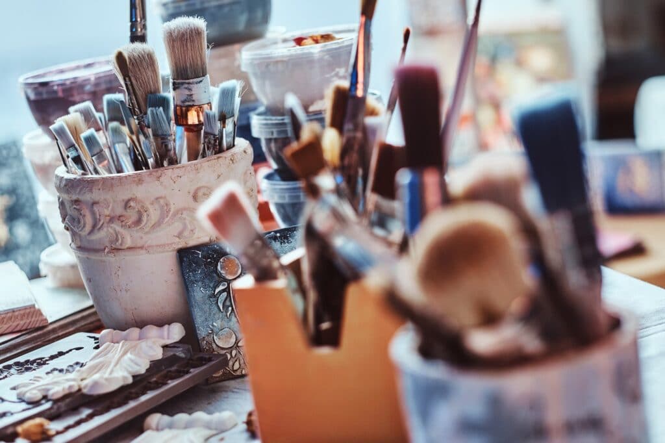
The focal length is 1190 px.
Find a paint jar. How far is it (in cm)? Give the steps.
Pixel: (145, 234)
Opposite edges: (91, 296), (239, 138)
Span in pixels = √((239 - 91)² + (296 - 138)²) = 216 px
Physical span ≈ 17.0 cm
Depth = focal length × physical span / span in pixels = 1190 × 17.0 / 216 = 93.7 cm
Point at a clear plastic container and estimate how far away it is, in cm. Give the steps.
Pixel: (297, 67)
Opposite edges: (249, 80), (351, 52)
Span in pixels = √((351 - 249)² + (80 - 52)²) = 106 px
Physical span ≈ 9.7 cm
Depth = focal length × physical span / span in pixels = 1190 × 9.7 / 106 = 108.9 cm
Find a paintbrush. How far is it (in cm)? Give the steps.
Pixel: (566, 213)
Opposite edges: (545, 99), (590, 340)
Span in pixels = √((590 - 545)² + (340 - 99)²) = 245 px
Physical span ≈ 13.1 cm
Depth = focal length × physical span / span in pixels = 1190 × 13.1 / 245 = 63.6 cm
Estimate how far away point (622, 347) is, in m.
0.62
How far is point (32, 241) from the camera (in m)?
1.37
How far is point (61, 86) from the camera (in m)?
1.13
